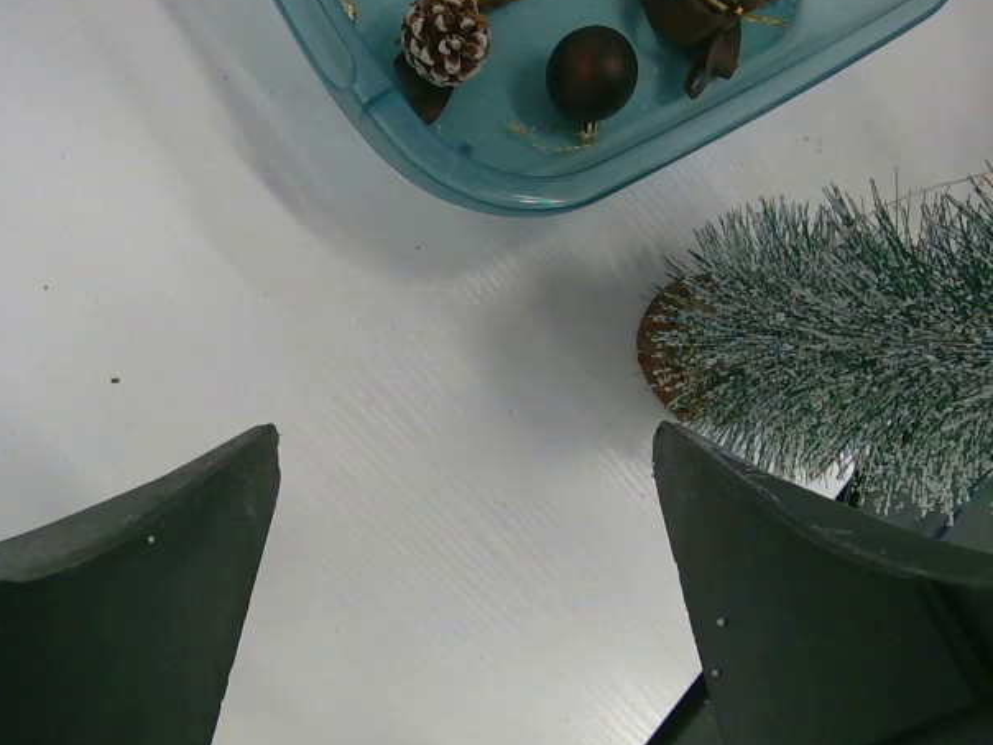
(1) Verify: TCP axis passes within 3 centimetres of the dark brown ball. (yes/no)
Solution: no
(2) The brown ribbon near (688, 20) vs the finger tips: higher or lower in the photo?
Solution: In the photo, the brown ribbon near (688, 20) appears higher than the finger tips.
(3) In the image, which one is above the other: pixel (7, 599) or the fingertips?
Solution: The fingertips appear above pixel (7, 599) in the image.
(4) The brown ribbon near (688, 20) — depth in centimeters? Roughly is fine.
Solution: Around 36 centimetres.
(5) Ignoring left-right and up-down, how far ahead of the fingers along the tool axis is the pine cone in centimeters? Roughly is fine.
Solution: 23 centimetres.
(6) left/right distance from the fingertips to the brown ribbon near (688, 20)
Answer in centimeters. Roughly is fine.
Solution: 12 centimetres right.
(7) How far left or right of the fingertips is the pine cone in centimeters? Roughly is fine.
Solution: I'd say 1 centimetre left.
